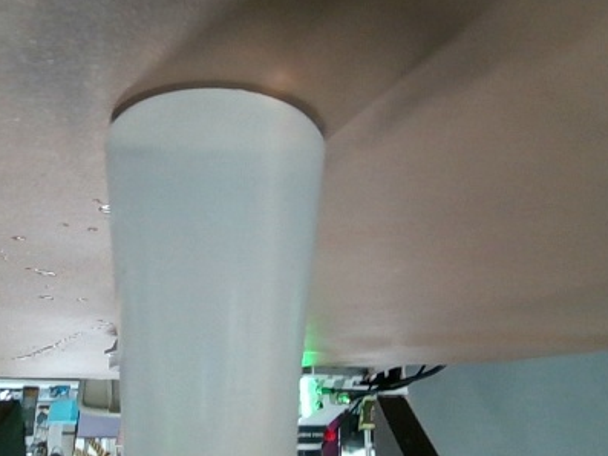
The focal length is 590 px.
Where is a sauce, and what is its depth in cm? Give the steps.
Position in the image: (216, 277)
Opposite edges: (120, 316), (305, 316)
Apparent size = 305 - 120 = 185 px
Physical size ≈ 5.6 cm
Depth = focal length · physical size / apparent size = 590 · 5.6 / 185 = 17.9 cm
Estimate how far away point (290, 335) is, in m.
0.17
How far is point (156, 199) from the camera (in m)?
0.17
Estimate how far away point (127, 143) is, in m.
0.18
